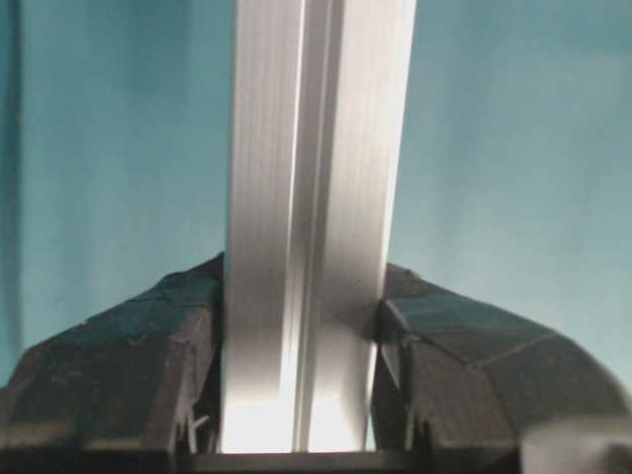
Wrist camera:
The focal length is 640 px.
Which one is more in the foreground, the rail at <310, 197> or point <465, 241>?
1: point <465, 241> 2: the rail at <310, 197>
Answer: 2
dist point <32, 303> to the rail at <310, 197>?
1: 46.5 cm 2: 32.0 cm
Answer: 2
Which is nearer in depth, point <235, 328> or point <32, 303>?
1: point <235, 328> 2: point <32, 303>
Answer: 1
